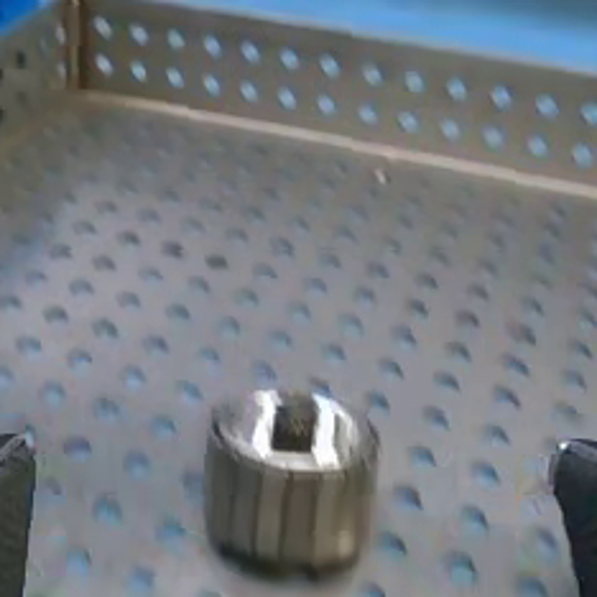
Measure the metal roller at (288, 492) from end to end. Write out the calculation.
Physical size ≈ 3.7 cm
Opposite edges: (283, 566), (296, 393)
Apparent size = √((296 - 283)² + (566 - 393)²) = 173 px
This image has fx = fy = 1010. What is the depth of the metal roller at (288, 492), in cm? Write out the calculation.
Distance from the camera = focal length · physical size / apparent size = 1010 · 3.7 / 173 = 21.6 cm
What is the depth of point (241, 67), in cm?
39.2
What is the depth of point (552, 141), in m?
0.360
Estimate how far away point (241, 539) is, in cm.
21.0
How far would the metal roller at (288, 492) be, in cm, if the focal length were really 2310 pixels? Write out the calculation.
Distance from the camera = focal length · physical size / apparent size = 2310 · 3.7 / 173 = 49.4 cm
